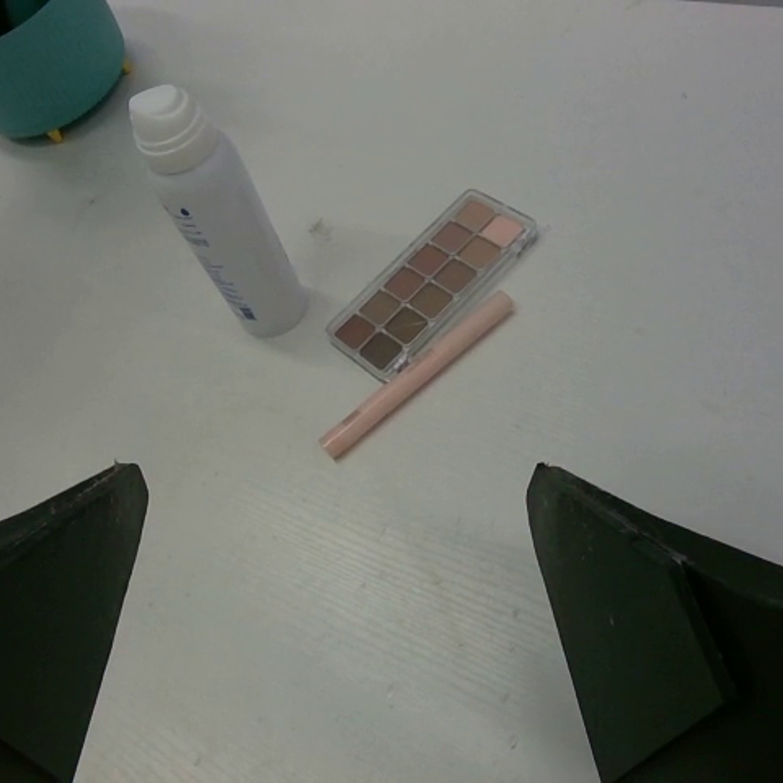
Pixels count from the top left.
the pinkish-brown palette longest visible dimension (mm): 131
width of the white cap in scene (mm): 30
the white cap z-depth (mm): 267
width across the white bottle (mm): 41
depth of the white bottle (mm): 283
less depth (the round teal divided tub vs the pinkish-brown palette): pinkish-brown palette
